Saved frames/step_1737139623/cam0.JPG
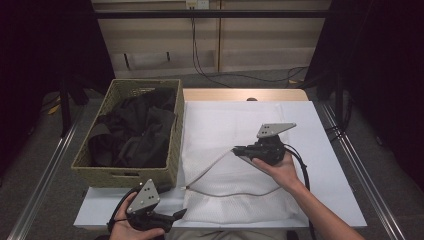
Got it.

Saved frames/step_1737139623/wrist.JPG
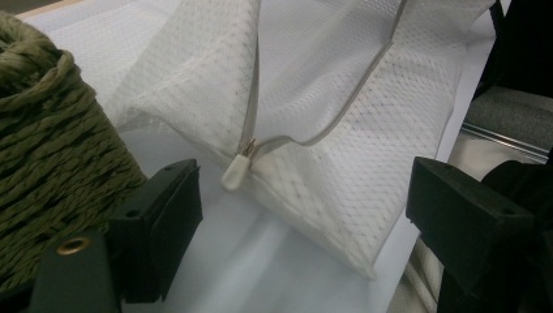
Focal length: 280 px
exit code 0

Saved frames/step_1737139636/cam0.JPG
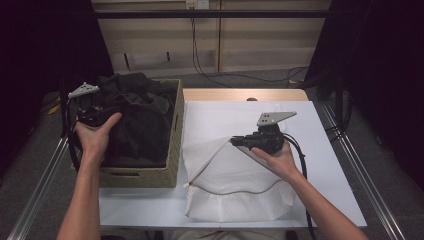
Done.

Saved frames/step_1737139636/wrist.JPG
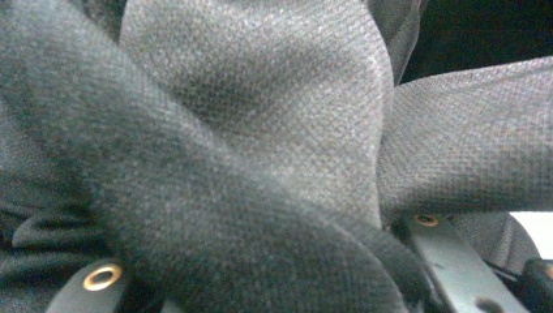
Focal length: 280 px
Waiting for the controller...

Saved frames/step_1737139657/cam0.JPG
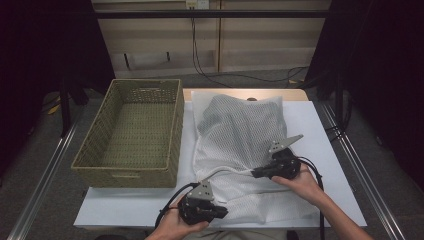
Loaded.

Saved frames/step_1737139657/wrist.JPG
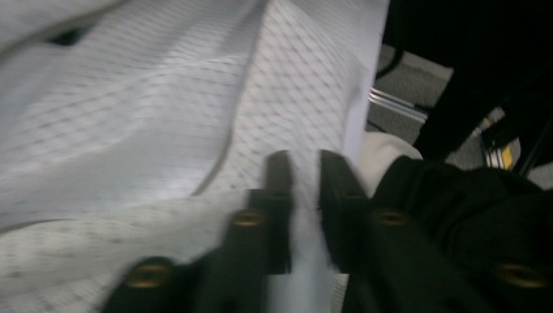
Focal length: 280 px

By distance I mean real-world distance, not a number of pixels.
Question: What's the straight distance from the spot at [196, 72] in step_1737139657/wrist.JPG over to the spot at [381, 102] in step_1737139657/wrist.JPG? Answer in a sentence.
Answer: The vector from the spot at [196, 72] in step_1737139657/wrist.JPG to the spot at [381, 102] in step_1737139657/wrist.JPG has a length of 115.1 centimeters.

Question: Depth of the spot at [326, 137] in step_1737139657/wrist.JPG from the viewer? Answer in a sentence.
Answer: The picture puts the spot at [326, 137] in step_1737139657/wrist.JPG at a depth of 14.0 centimeters.

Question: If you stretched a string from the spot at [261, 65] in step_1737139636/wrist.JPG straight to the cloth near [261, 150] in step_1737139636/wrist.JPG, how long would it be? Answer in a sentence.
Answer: The segment joining the spot at [261, 65] in step_1737139636/wrist.JPG and the cloth near [261, 150] in step_1737139636/wrist.JPG has a length of 2.0 centimeters.

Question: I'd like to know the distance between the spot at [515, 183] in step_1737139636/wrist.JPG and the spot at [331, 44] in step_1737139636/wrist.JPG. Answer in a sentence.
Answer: The real-world distance between the spot at [515, 183] in step_1737139636/wrist.JPG and the spot at [331, 44] in step_1737139636/wrist.JPG is approximately 5.8 centimeters.

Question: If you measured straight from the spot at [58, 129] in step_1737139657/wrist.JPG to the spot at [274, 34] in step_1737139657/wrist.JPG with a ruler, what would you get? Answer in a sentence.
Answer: The distance separating the spot at [58, 129] in step_1737139657/wrist.JPG and the spot at [274, 34] in step_1737139657/wrist.JPG is roughly 12.6 centimeters.

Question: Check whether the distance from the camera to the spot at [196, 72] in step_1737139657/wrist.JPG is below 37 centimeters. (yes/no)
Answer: yes

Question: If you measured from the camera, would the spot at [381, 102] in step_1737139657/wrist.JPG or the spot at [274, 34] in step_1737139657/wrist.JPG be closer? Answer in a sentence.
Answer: Of the spot at [381, 102] in step_1737139657/wrist.JPG and the spot at [274, 34] in step_1737139657/wrist.JPG, the lower depth value goes to the spot at [274, 34] in step_1737139657/wrist.JPG.

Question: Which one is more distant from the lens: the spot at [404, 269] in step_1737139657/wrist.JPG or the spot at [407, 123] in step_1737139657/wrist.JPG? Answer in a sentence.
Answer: Of the spot at [404, 269] in step_1737139657/wrist.JPG and the spot at [407, 123] in step_1737139657/wrist.JPG, the one with the larger depth is the spot at [407, 123] in step_1737139657/wrist.JPG.

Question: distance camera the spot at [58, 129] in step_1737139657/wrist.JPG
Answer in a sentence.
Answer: The distance between the lens and the spot at [58, 129] in step_1737139657/wrist.JPG is 14.4 centimeters.

